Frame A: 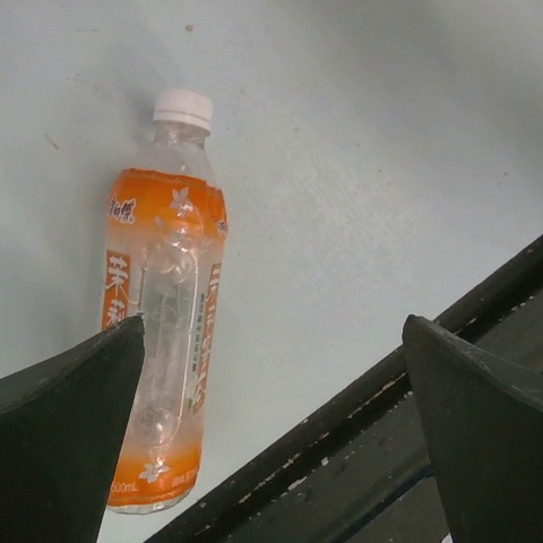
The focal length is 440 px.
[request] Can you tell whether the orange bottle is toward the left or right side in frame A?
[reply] left
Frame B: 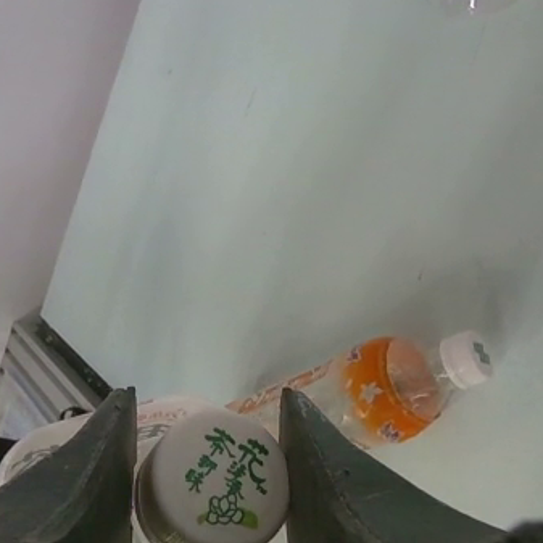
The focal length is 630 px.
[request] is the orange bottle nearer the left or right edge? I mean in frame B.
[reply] right
